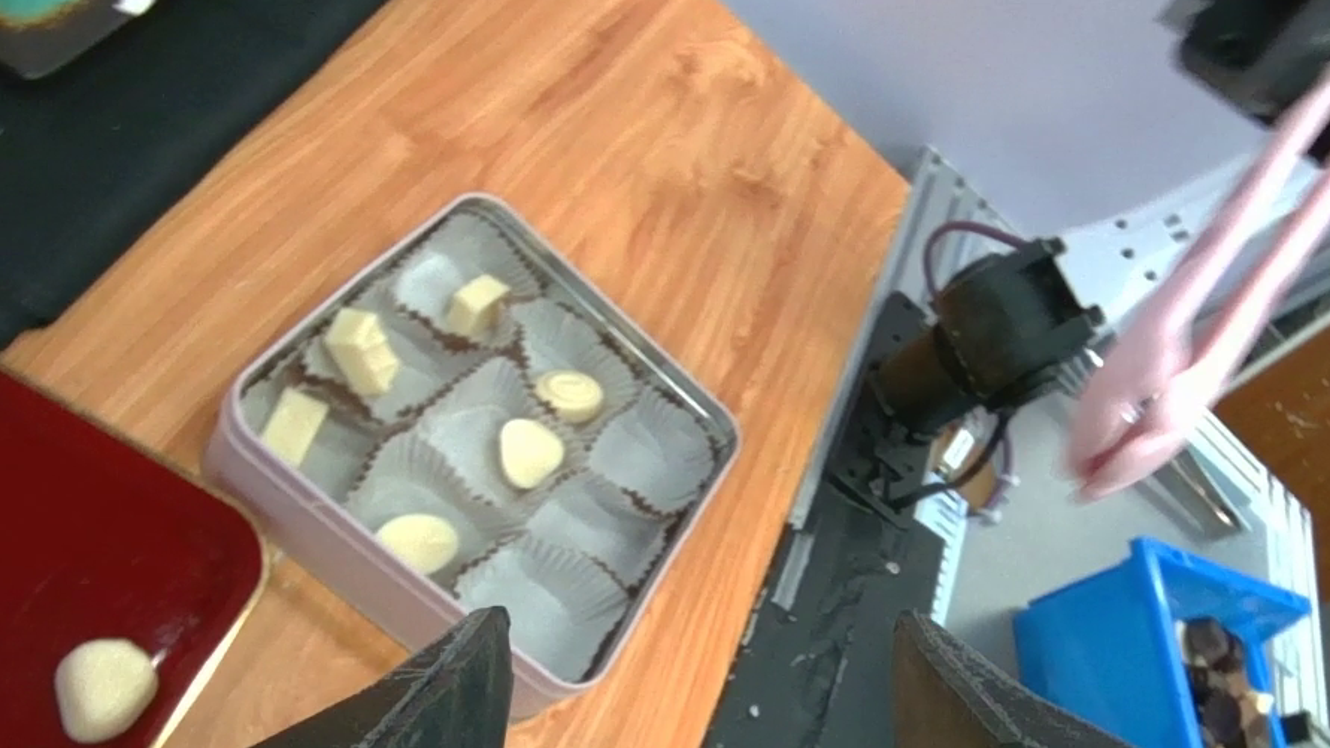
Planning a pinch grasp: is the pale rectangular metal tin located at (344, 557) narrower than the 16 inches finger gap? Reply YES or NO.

YES

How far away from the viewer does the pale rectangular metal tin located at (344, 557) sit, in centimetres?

37.6 centimetres

